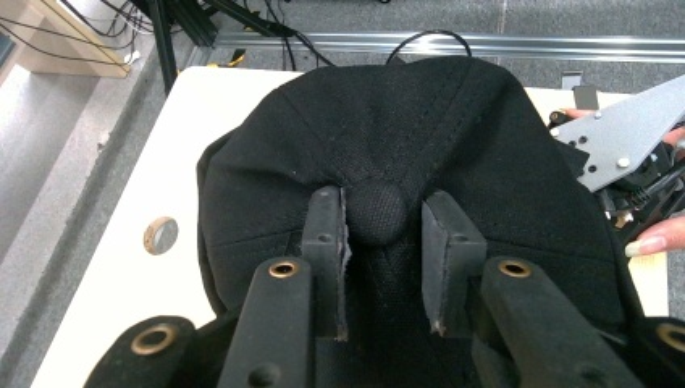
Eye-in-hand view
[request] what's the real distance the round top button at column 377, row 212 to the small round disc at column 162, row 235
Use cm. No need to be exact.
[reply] The round top button at column 377, row 212 and the small round disc at column 162, row 235 sit about 42 cm from each other.
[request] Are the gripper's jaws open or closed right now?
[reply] Partly open
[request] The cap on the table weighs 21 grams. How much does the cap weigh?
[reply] 21 grams
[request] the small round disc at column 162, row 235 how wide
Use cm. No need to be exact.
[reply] The estimated width of the small round disc at column 162, row 235 is 5 cm.
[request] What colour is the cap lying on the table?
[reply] The cap is black.
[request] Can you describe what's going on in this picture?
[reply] A gripper is reaching down over a fabric cap that rests on a pale tabletop, with its jaws on either side of the button on the crown. A small ring, which looks like a roll of tape, sits to the left, and a person's fingers are visible beside some metal and dark hardware on the right. Cables and a metal rail can be seen on and above the grey floor behind.
